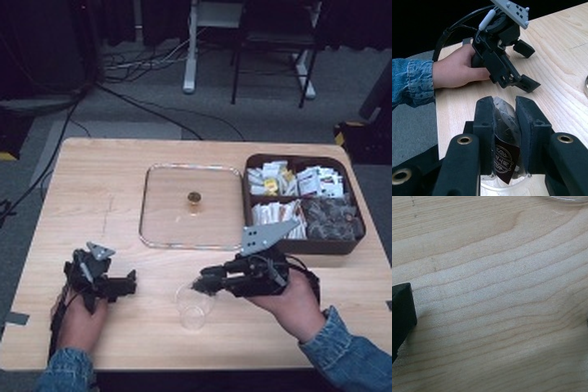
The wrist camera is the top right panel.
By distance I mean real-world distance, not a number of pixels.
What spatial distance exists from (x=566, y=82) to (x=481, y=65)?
15.2 cm

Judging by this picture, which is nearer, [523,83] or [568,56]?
[523,83]

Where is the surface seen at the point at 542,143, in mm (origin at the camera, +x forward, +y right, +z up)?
(76, 22, -19)

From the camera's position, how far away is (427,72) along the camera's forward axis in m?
0.310

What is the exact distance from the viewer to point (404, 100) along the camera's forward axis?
328 millimetres

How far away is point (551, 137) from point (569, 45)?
354 mm

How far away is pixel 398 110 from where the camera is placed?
1.251 m

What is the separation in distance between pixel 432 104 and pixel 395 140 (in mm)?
318

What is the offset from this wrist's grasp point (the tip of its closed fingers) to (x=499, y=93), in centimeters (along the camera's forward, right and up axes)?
(21.1, 0.9, 1.5)

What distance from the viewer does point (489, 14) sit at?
0.824ft

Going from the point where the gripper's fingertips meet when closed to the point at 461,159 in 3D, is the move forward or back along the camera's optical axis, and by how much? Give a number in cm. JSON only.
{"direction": "back", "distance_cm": 5.4}

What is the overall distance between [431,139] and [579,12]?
950 millimetres

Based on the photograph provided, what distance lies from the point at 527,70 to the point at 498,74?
0.100m

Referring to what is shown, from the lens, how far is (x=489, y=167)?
0.077 metres

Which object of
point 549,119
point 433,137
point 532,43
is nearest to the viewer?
point 549,119

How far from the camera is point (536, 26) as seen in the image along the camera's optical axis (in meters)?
0.439

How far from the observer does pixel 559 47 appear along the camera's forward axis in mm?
374

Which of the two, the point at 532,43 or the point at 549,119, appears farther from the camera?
the point at 532,43

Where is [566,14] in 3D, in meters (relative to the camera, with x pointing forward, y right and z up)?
(0.446, 0.193, 0.211)

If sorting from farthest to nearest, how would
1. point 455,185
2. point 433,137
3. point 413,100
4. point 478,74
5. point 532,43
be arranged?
point 433,137
point 532,43
point 413,100
point 478,74
point 455,185

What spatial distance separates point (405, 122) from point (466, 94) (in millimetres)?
995

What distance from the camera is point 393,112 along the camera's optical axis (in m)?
1.249

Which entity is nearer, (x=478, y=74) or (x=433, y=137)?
(x=478, y=74)

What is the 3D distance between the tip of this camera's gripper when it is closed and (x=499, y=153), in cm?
3.0

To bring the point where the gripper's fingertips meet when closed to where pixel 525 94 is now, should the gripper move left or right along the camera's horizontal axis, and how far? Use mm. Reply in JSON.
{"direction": "right", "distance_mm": 54}

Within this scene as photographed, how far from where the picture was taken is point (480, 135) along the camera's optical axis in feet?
0.243

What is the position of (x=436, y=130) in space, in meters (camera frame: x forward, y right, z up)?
(1.082, -0.327, -0.197)
